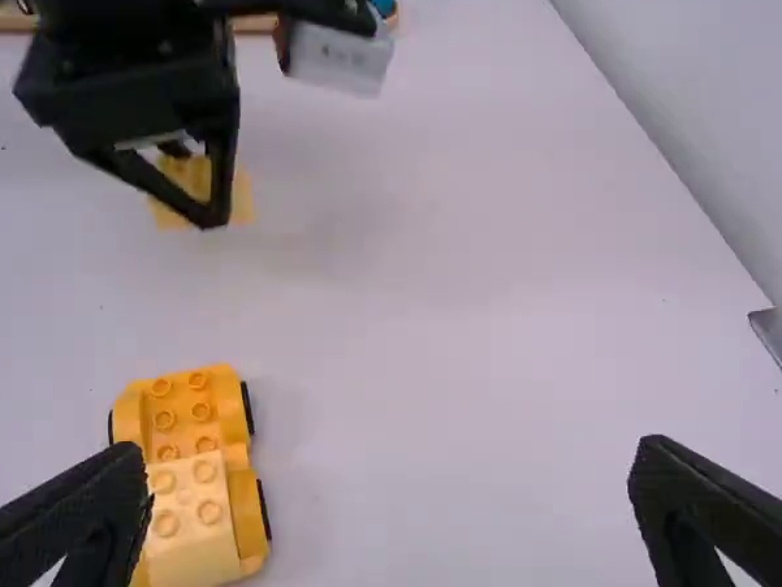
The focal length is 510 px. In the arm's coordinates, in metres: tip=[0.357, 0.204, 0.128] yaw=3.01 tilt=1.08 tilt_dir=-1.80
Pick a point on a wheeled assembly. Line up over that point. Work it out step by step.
Wheeled assembly: at (202, 483)
Going straight down, the gripper lands at: (328, 570)
Gap right in the picture ≈ -0.055 m
Gap up in the picture ≈ 0.026 m
Picture right, in the arm's axes = (cos(yaw), sin(yaw)) = (cos(3.01), sin(3.01)) = (-0.991, 0.131)
Picture up, in the arm's axes = (-sin(yaw), cos(yaw)) = (-0.131, -0.991)
Move = gap right × picture right + gap up × picture up = -0.055 × (-0.991, 0.131) + 0.026 × (-0.131, -0.991) = (0.051, -0.033) m
Goal = tip + move = (0.357, 0.204) + (0.051, -0.033) = (0.408, 0.171) m
Length of the move = √(0.051² + (-0.033)²) = 0.061 m
Lined up to begin with (within 0.02 m)? 0.061 ≥ 0.02, so no
